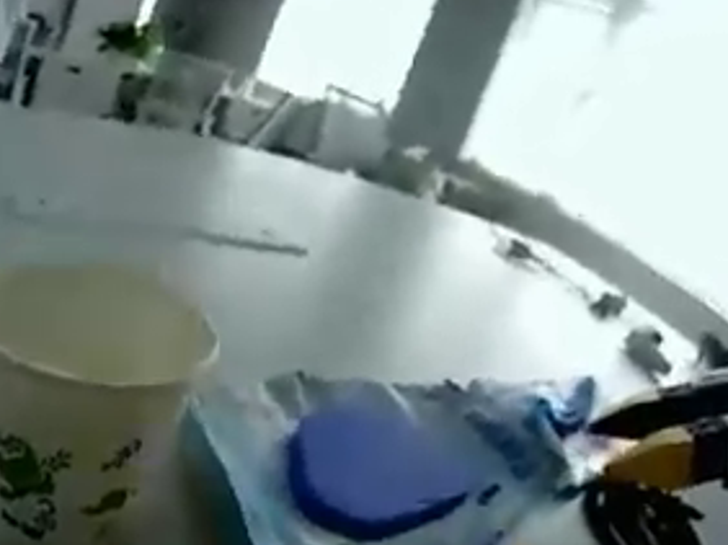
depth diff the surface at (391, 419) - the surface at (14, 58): -1.94 m
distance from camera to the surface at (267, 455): 0.22 m
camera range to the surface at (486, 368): 0.47 m
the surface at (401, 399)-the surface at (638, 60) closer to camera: the surface at (401, 399)
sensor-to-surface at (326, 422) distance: 0.26 m
